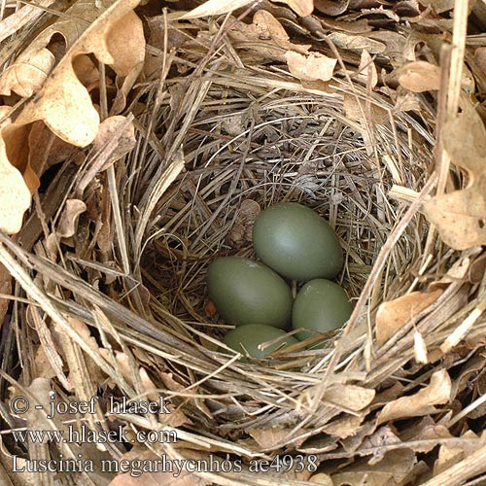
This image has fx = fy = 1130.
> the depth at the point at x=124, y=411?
Approx. 21.6 cm
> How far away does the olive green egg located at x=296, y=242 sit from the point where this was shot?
Approx. 27.5 cm
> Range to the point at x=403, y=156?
Approx. 24.9 cm
